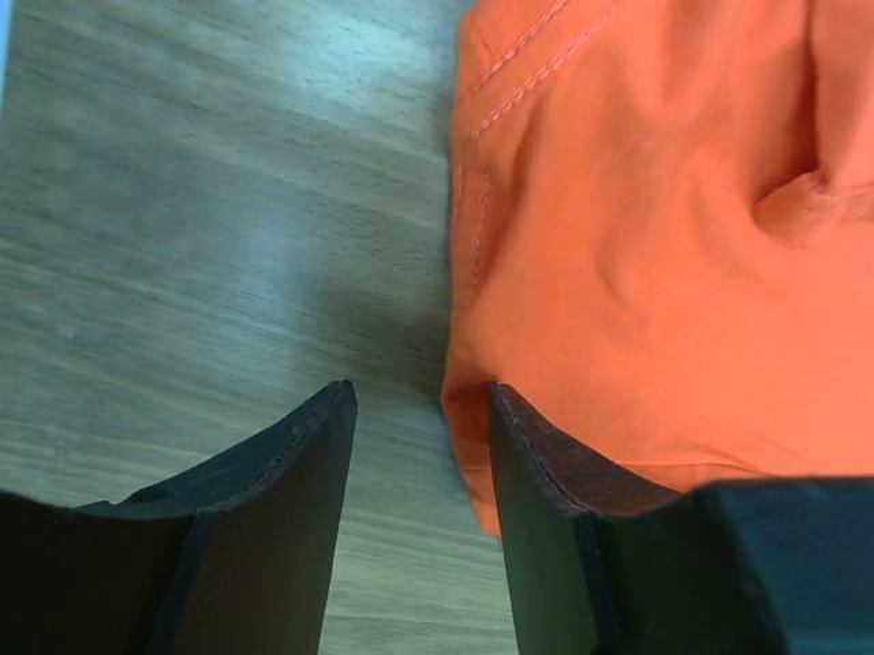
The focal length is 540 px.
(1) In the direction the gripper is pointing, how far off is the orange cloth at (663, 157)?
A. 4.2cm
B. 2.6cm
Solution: A. 4.2cm
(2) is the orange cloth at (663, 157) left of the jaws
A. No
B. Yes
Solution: A. No
